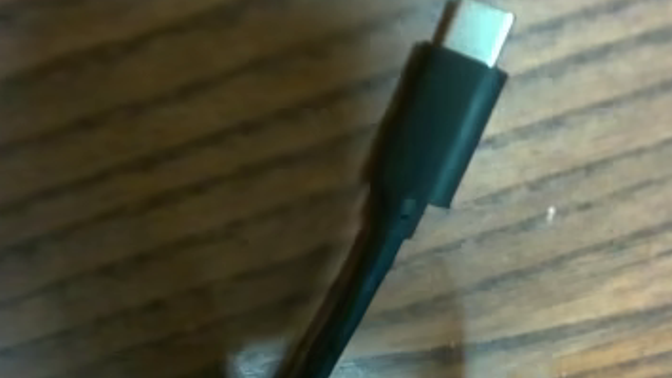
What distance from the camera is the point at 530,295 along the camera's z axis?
98mm

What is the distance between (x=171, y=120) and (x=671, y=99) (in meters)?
0.074

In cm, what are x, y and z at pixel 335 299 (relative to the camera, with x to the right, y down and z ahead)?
(0.0, 1.7, 9.2)

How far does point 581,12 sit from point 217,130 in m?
0.054

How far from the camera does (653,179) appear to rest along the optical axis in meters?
0.095

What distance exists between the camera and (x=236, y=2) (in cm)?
8.1

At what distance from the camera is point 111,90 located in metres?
0.082

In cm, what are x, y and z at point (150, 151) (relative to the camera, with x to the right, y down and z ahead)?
(-2.5, -0.5, 8.4)

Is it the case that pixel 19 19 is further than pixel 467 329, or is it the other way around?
pixel 467 329

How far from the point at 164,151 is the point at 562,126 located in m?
0.058

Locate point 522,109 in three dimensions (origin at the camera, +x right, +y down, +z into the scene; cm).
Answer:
(2.7, -1.2, 8.9)

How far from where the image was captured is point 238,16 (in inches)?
3.20

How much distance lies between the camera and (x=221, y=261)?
90mm

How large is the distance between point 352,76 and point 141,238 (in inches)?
1.46

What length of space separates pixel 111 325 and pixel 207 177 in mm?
27

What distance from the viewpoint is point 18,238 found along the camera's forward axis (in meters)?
0.085

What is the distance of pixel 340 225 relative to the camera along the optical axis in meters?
0.091

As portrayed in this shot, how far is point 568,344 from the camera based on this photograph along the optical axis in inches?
4.01
